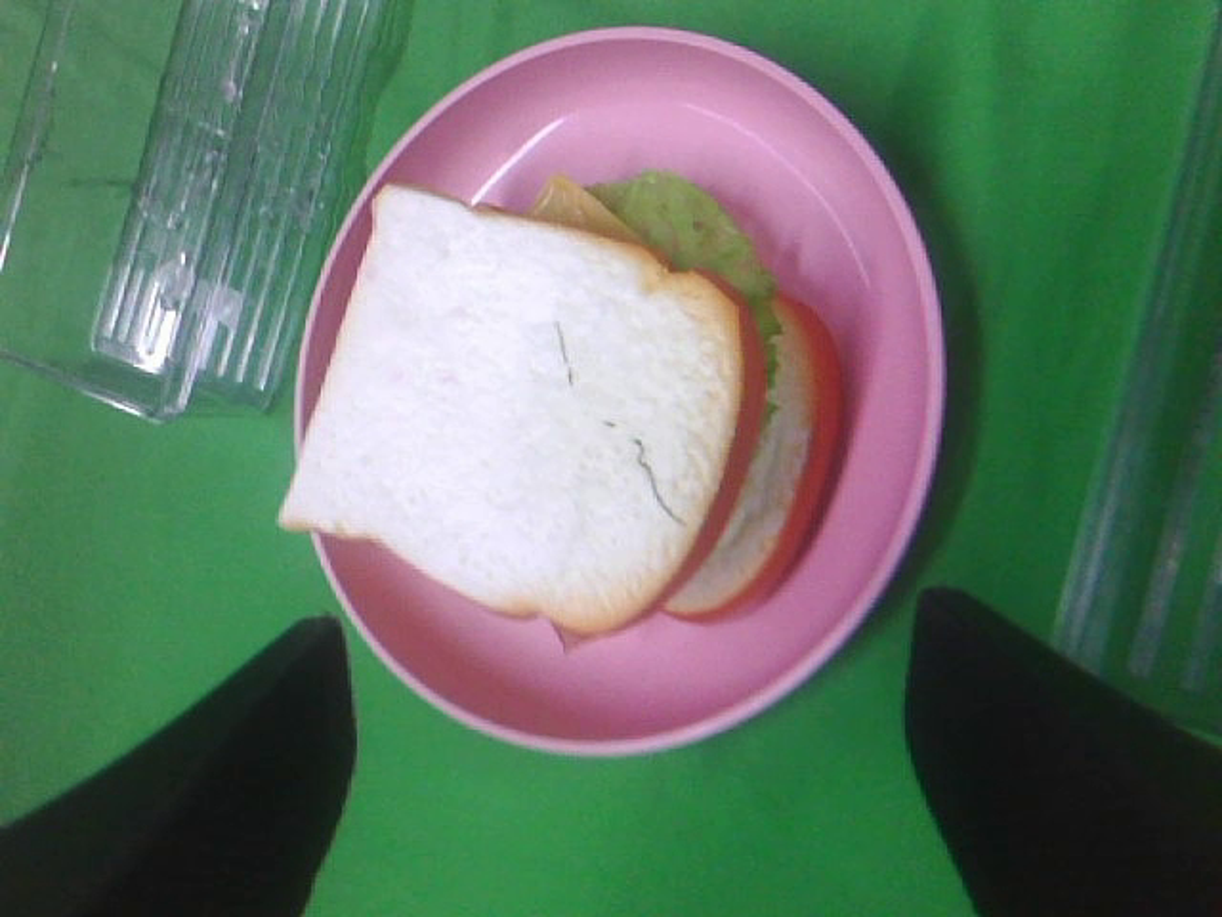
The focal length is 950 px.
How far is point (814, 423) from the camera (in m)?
0.255
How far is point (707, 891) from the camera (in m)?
0.278
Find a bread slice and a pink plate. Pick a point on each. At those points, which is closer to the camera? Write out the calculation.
Bread slice: pixel (537, 419), depth ≈ 25.7 cm
Pink plate: pixel (608, 104), depth ≈ 30.3 cm
Comparison: 25.7 < 30.3
Answer: bread slice
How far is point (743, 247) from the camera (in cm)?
26.6
